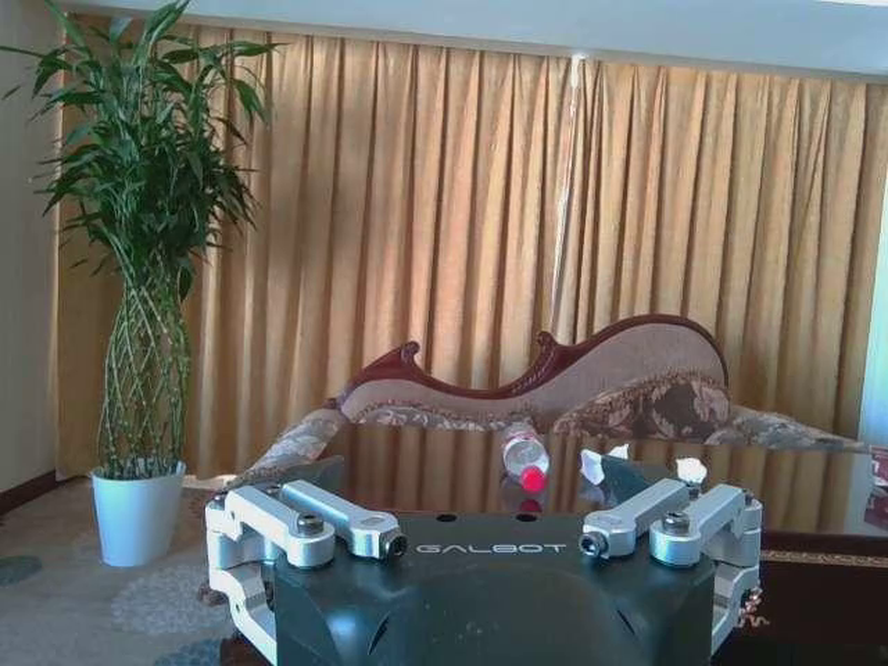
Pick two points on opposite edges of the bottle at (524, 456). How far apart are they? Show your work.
True size ≈ 6.8 cm
Endpoints: (502, 458), (547, 456)
Apparent size = √((547 − 502)² + (458 − 456)²) = 45 px
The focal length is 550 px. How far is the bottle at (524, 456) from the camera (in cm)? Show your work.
Depth = focal length × true size ÷ apparent size = 550 × 6.8 ÷ 45 = 83.1 cm
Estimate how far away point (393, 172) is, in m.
2.775
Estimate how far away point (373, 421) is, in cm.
203.1
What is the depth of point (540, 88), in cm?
276.8
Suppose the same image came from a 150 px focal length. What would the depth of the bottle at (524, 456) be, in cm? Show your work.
Depth = focal length × true size ÷ apparent size = 150 × 6.8 ÷ 45 = 22.7 cm
